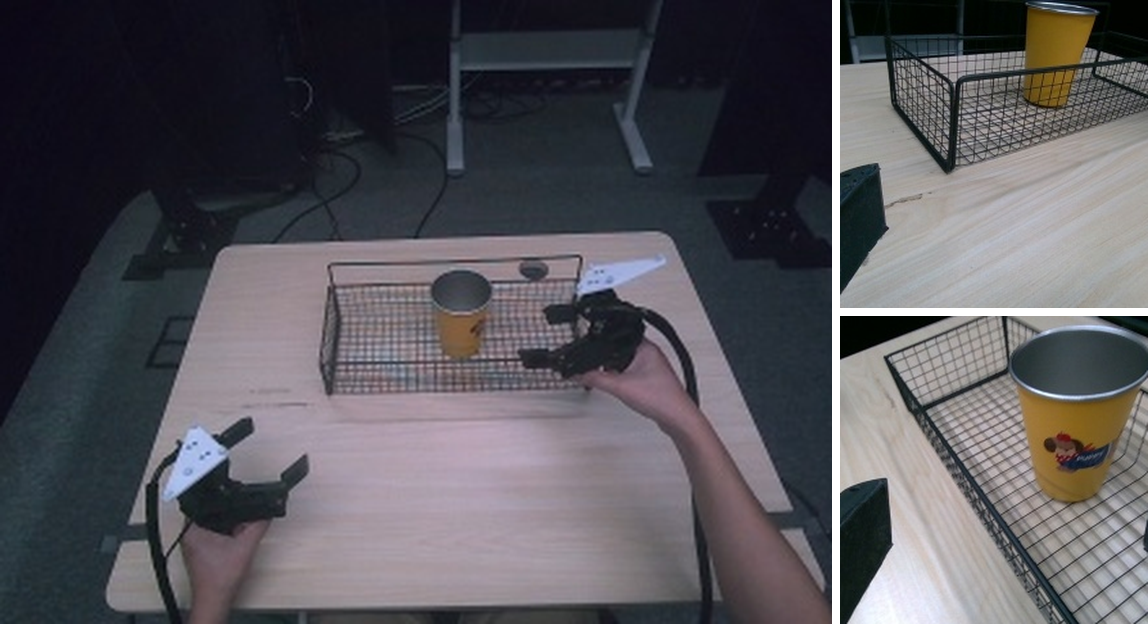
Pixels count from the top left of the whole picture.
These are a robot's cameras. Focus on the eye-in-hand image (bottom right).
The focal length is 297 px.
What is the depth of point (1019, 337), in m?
0.450
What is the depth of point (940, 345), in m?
0.476
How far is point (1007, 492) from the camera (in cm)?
26.5
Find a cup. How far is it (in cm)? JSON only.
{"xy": [1077, 409], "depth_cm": 16.1}
